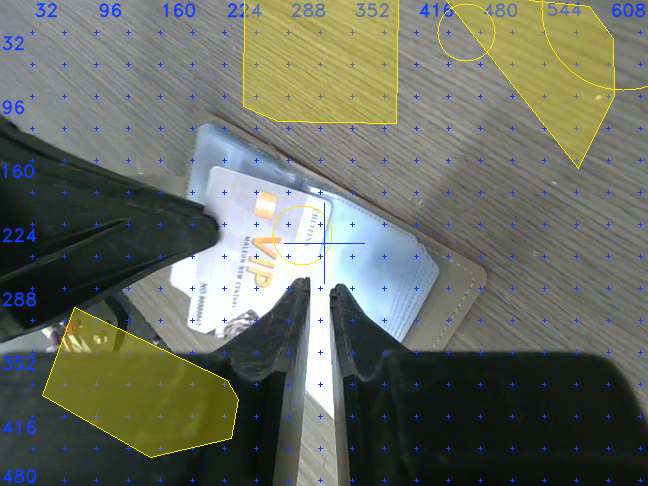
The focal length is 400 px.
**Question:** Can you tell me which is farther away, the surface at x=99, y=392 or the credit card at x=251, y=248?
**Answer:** I'd go with the credit card at x=251, y=248.

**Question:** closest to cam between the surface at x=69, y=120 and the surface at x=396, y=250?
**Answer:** Looks like the surface at x=396, y=250.

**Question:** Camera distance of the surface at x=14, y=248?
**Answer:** Maybe 5.5 inches.

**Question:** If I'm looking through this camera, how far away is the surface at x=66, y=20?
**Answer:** Around 10.4 inches.

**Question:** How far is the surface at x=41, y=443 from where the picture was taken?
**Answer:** Estimated at 1.2 inches.

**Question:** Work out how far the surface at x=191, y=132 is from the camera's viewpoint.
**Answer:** 8.5 inches.

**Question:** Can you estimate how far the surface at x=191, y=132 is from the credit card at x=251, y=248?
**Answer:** Somewhere around 3.2 inches.

